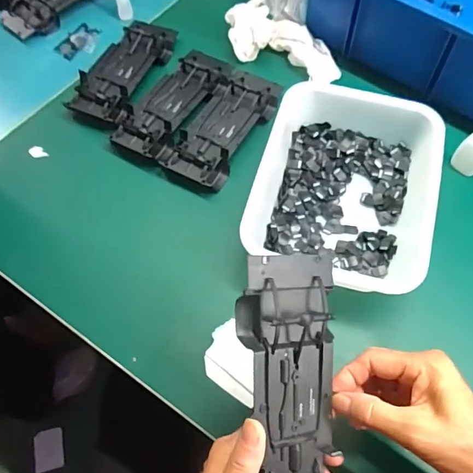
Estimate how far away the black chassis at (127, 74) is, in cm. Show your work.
Edges: (154, 25), (84, 119)
Actual size ≈ 15.9 cm
Size in pixels = √((154 - 84)² + (119 - 25)²) = 117 px
Focal length ≈ 430 px
Depth = focal length · actual size / size in pixels = 430 · 15.9 / 117 = 58.4 cm
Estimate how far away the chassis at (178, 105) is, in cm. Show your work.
Edges: (208, 55), (132, 152)
Actual size ≈ 15.9 cm
Size in pixels = √((208 - 132)² + (152 - 55)²) = 123 px
Depth = focal length · actual size / size in pixels = 430 · 15.9 / 123 = 55.6 cm
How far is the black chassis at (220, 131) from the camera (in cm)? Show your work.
Edges: (259, 77), (185, 180)
Actual size ≈ 16.1 cm
Size in pixels = √((259 - 185)² + (180 - 77)²) = 127 px
Depth = focal length · actual size / size in pixels = 430 · 16.1 / 127 = 54.5 cm
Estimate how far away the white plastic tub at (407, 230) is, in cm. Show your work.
Edges: (381, 94), (338, 286)
Actual size ≈ 22.4 cm
Size in pixels = √((381 - 338)² + (286 - 94)²) = 197 px
Depth = focal length · actual size / size in pixels = 430 · 22.4 / 197 = 48.9 cm
